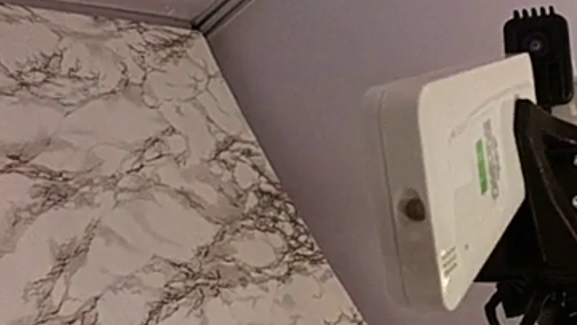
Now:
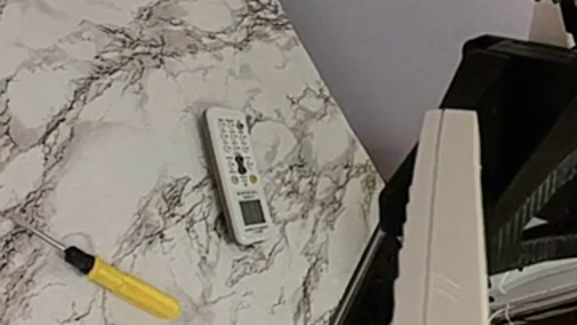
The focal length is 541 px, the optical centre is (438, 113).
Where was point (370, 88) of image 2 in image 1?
[398, 312]
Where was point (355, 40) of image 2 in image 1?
[383, 271]
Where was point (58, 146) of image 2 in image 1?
out of view
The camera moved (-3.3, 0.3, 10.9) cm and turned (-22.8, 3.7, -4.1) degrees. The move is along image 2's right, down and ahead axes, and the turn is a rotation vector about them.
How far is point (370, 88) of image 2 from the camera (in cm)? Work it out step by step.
Same point in image 1: (398, 312)
Lens distortion: too large to triangulate
Estimated depth ≈ 74.8 cm
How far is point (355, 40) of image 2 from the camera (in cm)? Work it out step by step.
Same point in image 1: (383, 271)
Lens distortion: small
Without the rotation = (383, 271) rotated by (22.8, -3.7, 4.1) degrees = (346, 46)
Disparity in x = 346 - 355 = -9 px, too small to triangulate
Estimated depth ≈ 72.7 cm
